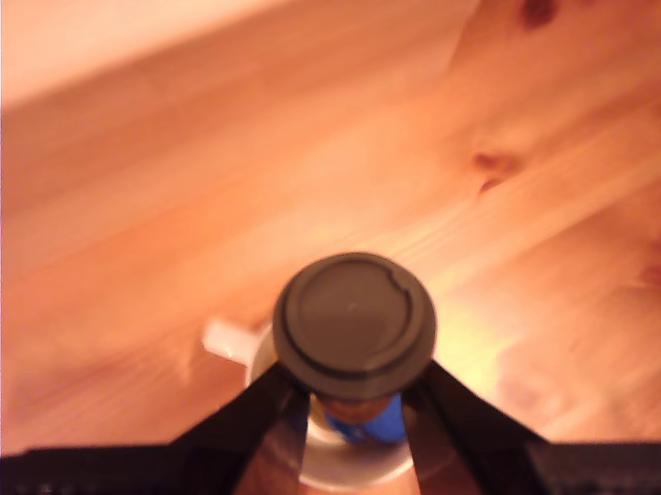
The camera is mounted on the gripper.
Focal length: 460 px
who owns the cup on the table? can't tell from the photo
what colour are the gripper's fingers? the gripper's fingers are black.
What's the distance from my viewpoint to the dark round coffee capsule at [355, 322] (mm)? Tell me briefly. The depth is 87 millimetres.
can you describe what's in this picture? a gripper is holding a dark round object above a pale cup with something blue in it, on a wooden surface.
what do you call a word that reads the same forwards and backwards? it's called a palindrome.
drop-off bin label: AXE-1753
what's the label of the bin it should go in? it's AXE-1753
